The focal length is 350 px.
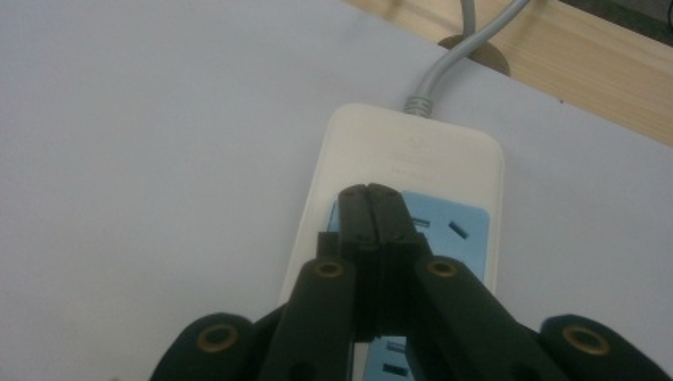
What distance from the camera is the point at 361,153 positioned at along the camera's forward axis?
0.14m

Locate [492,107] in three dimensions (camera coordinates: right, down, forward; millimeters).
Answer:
(84, -44, 183)

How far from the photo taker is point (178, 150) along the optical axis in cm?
16.2

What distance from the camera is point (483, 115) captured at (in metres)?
0.18

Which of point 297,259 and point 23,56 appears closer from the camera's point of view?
point 297,259

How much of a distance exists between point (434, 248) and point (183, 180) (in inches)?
4.44

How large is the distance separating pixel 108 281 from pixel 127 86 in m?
0.10

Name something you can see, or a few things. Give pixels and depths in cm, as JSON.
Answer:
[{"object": "power strip", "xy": [413, 159], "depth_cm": 13.6}]

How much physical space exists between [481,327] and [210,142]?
14.5 centimetres

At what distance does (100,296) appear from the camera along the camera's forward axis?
13.8cm

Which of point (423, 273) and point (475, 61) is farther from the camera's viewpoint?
point (475, 61)

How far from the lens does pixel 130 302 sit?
138 mm

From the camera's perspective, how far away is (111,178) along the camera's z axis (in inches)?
6.11

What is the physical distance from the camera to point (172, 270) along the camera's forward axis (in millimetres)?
143

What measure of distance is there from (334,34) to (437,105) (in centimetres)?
6.9

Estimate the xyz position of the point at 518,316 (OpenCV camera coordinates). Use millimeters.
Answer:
(78, 54, 147)

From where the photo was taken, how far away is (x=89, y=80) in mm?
171
